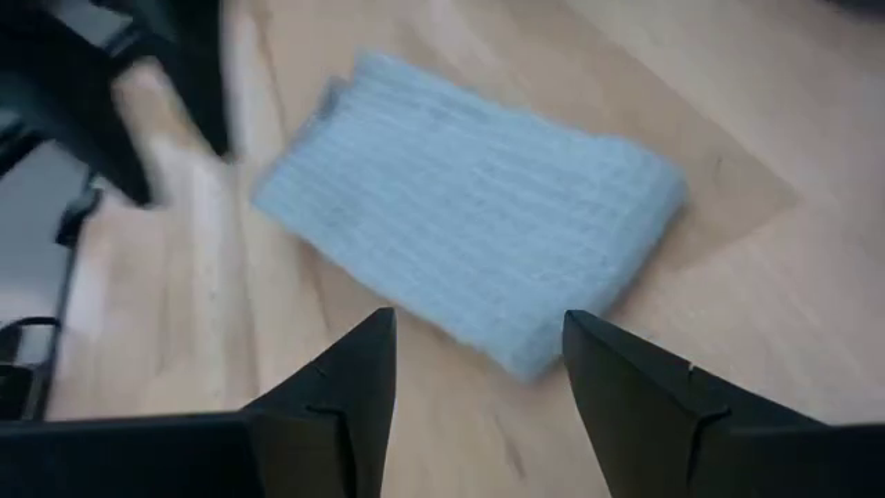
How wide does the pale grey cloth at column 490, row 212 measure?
About 10 centimetres.
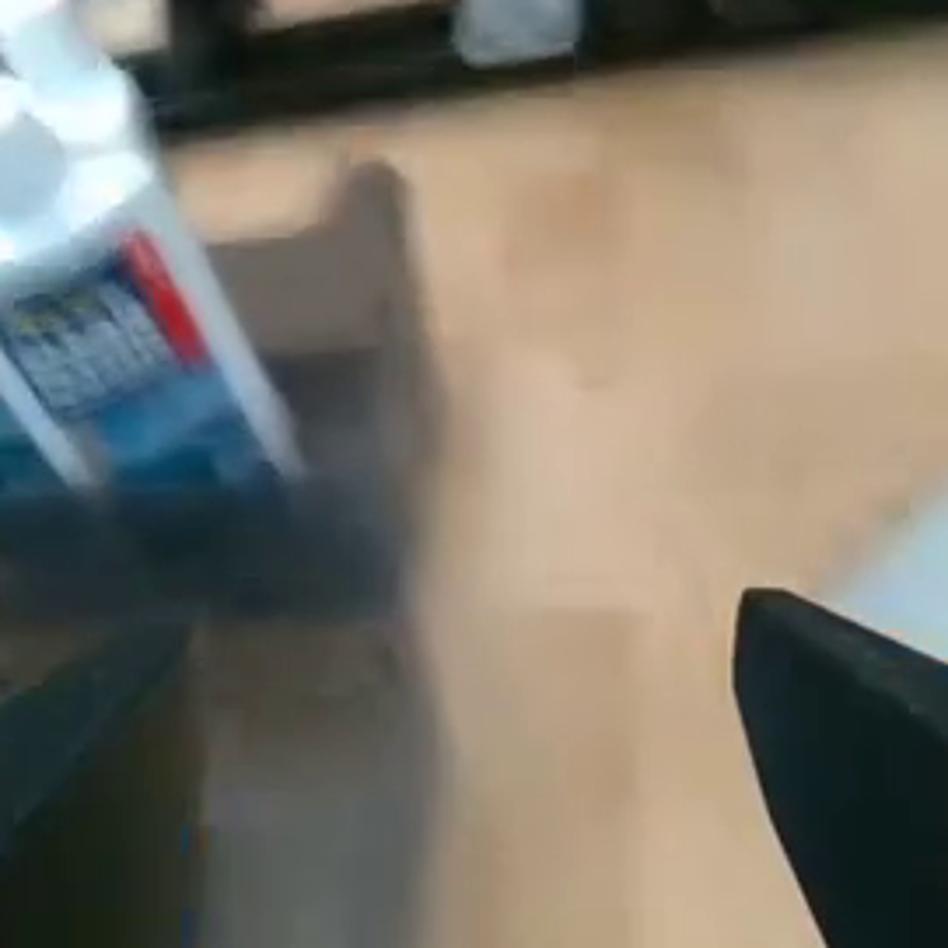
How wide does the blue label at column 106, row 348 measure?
About 4 centimetres.
